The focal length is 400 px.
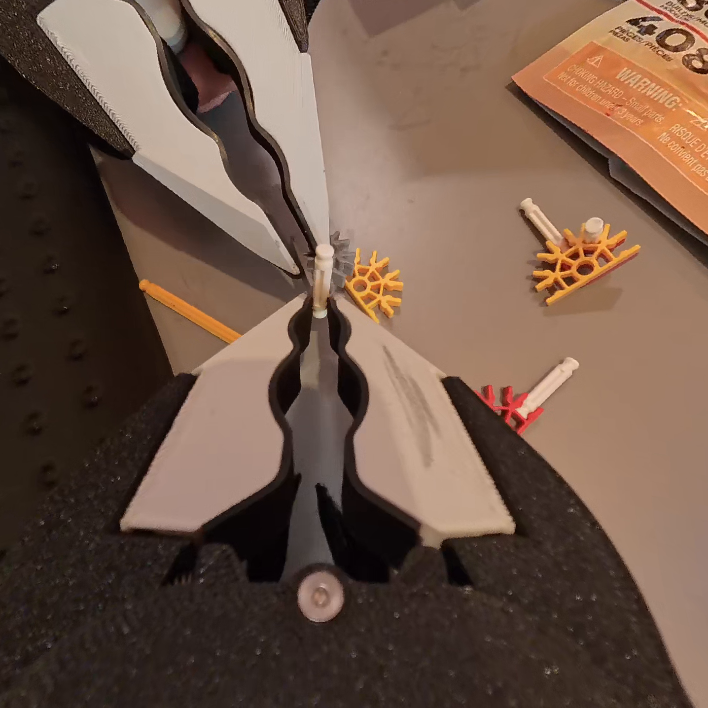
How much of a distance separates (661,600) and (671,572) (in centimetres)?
1.1

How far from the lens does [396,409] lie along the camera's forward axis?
0.088 metres

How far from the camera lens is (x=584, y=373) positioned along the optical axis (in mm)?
174

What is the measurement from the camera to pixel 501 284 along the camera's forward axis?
0.184 meters

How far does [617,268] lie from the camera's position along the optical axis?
186 mm

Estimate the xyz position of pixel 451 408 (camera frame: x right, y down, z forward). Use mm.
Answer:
(21, 12, 89)

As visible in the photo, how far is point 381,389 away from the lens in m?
0.093

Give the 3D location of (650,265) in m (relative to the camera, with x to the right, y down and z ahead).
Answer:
(0.130, -0.040, 0.186)

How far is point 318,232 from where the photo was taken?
0.140m

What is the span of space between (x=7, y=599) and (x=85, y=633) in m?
0.015

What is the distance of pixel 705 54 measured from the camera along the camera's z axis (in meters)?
0.203

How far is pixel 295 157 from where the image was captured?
0.417ft

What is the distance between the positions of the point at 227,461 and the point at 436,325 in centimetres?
12.6

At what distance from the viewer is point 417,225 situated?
0.629 ft

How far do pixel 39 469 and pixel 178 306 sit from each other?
0.269 ft

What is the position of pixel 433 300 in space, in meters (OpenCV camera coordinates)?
(0.034, -0.025, 0.182)

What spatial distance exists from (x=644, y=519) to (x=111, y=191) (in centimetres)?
27.9

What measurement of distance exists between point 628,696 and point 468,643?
19 mm
